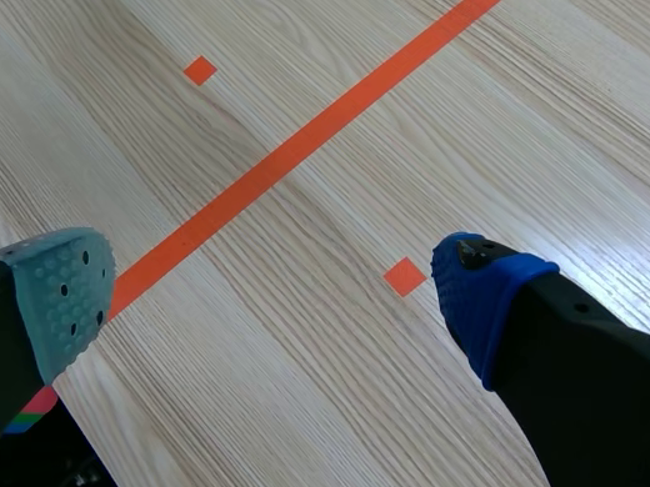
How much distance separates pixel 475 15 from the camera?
373 mm

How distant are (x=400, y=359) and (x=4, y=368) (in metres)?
0.237

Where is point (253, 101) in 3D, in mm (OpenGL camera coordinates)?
(-53, 104, -357)

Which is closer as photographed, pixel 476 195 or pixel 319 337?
pixel 319 337

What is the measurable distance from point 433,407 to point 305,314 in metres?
0.094

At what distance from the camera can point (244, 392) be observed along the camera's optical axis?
0.295 m

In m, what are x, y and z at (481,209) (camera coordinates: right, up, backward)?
(0.104, 0.023, -0.324)

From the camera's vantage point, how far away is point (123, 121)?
35.7 centimetres

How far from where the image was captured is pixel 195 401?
294mm

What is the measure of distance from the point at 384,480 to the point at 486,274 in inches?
8.64

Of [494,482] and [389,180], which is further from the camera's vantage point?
[389,180]

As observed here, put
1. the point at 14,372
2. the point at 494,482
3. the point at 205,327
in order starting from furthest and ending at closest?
1. the point at 205,327
2. the point at 494,482
3. the point at 14,372

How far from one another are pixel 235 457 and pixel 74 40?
338 millimetres

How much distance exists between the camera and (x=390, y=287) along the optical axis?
1.019 ft

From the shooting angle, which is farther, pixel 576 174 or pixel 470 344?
pixel 576 174

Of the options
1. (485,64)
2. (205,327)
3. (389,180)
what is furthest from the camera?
(485,64)

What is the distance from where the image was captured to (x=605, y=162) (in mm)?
330

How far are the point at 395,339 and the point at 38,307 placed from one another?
23.1cm

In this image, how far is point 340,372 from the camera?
296mm

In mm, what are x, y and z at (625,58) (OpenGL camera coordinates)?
(221, 136, -355)

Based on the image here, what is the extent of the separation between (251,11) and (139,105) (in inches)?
4.59

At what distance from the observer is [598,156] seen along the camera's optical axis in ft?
1.089

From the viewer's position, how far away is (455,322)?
0.111 meters
